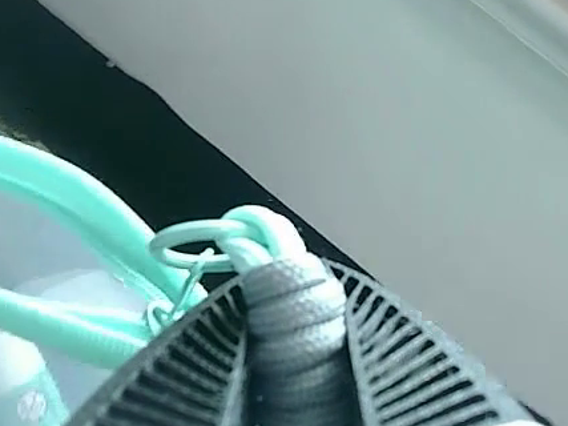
- How far from the camera would you say pixel column 9, row 27 is? Answer in a sentence.
- The camera is separated from pixel column 9, row 27 by 0.498 m.
- Please verify whether the lens is less than 0.21 m from pixel column 298, row 308. True or false?
- true
- Give the depth of pixel column 52, row 75 relative to the camera. Answer in a sentence.
- Measured from the camera, pixel column 52, row 75 is 0.487 m away.
- closer one? pixel column 532, row 20 / pixel column 329, row 318
Answer in a sentence.
- In this photo, of pixel column 532, row 20 and pixel column 329, row 318, the one closer to the camera is pixel column 329, row 318.
- I'm trying to figure out if pixel column 148, row 161 or pixel column 347, row 369 is closer to the camera. Which? Answer in a sentence.
- Comparing how far pixel column 148, row 161 and pixel column 347, row 369 are from the camera, the nearer is pixel column 347, row 369.
